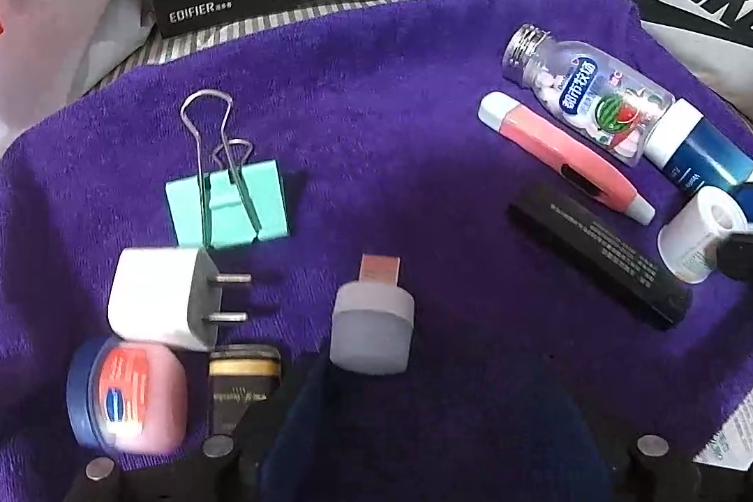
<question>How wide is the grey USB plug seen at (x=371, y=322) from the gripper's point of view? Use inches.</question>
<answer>Roughly 0.9 in</answer>
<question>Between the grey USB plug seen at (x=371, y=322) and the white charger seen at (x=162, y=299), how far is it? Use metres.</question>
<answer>Roughly 0.060 m</answer>
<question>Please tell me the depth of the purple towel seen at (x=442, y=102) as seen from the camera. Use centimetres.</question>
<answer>Roughly 18.8 cm</answer>
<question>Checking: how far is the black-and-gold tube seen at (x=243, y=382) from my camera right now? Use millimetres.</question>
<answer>Roughly 108 mm</answer>
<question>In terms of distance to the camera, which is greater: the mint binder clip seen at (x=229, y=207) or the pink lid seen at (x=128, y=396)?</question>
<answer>The mint binder clip</answer>
